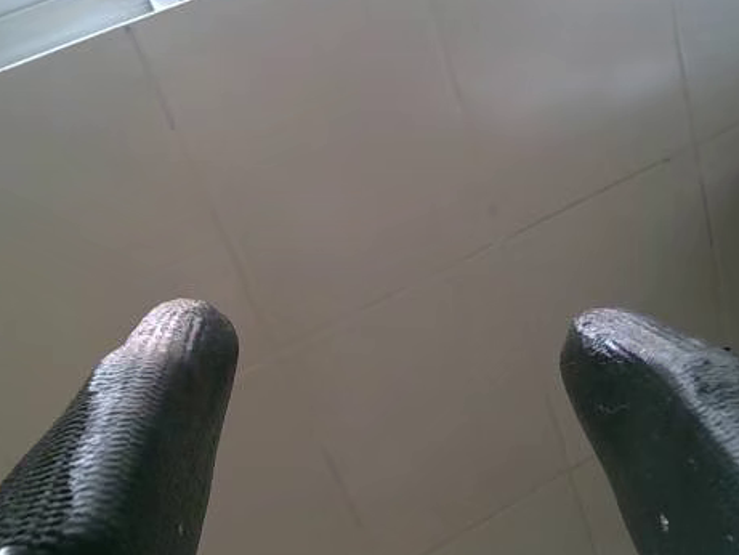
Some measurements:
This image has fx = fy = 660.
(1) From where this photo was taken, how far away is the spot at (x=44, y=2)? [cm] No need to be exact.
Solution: 43 centimetres.
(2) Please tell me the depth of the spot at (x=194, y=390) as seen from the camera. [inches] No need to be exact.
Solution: 3 inches.
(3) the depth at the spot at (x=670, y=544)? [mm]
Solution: 77 millimetres.
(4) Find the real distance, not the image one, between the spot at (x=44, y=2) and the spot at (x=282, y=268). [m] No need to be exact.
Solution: 0.24 metres.
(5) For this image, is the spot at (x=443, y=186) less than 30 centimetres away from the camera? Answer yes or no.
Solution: No.
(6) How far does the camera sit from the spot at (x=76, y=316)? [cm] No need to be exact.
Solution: 41 centimetres.
